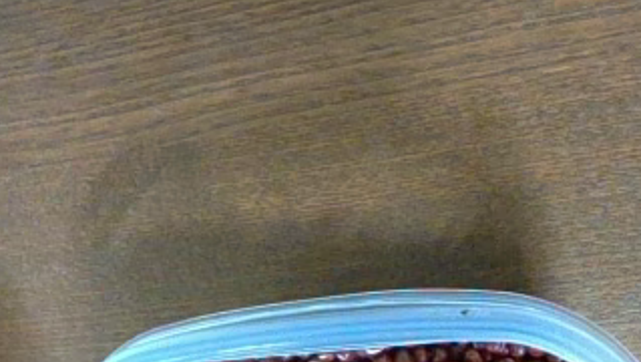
Estimate the true distance between the spot at (220,282) and the spot at (424,49).
Answer: Approximately 11.2 centimeters
I want to know how far the spot at (220,282) is from the camera.
Answer: Approximately 24.5 centimeters
Can you tell if the spot at (619,216) is more than 48 centimeters away from the camera?
Answer: No
Relative to the camera, is the spot at (290,350) nearer than the spot at (392,159)?
Answer: Yes
